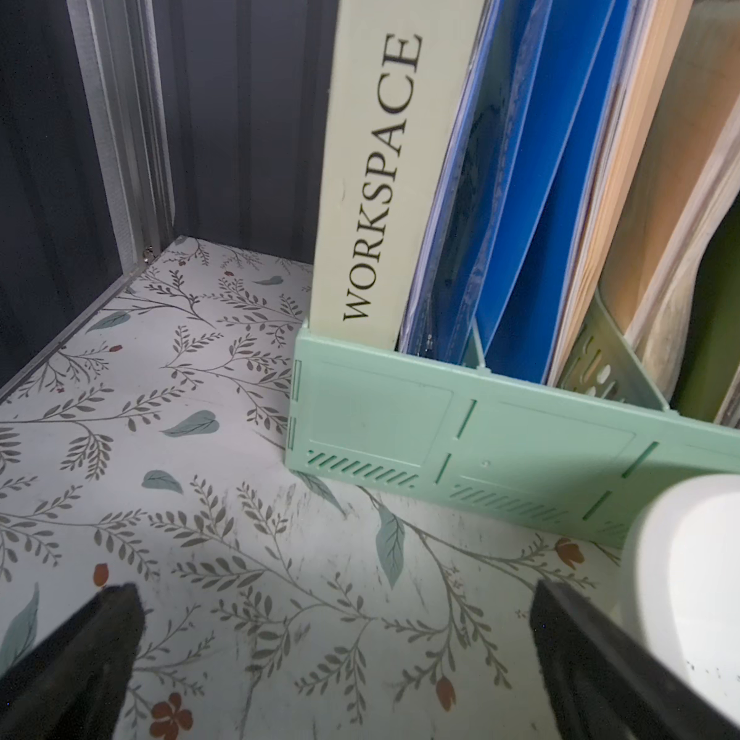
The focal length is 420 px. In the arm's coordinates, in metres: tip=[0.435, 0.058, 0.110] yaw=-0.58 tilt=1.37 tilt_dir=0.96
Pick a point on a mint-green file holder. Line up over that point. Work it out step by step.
Mint-green file holder: pixel (443, 411)
Spot straight below the gripper: (298, 729)
Error right in the picture ≈ 0.057 m
Error up in the picture ≈ 0.095 m
Picture right, in the arm's axes = (cos(yaw), sin(yaw)) = (cos(-0.58), sin(-0.58)) = (0.836, -0.548)
Picture up, in the arm's axes = (-sin(yaw), cos(yaw)) = (0.548, 0.836)
Move = error right × picture right + error up × picture up = 0.057 × (0.836, -0.548) + 0.095 × (0.548, 0.836) = (0.100, 0.048) m
New position = tip + move = (0.435, 0.058) + (0.100, 0.048) = (0.535, 0.106) m
Distance to move = √(0.100² + 0.048²) = 0.111 m
Lined up already (within 0.02 m)? 0.111 ≥ 0.02, so no
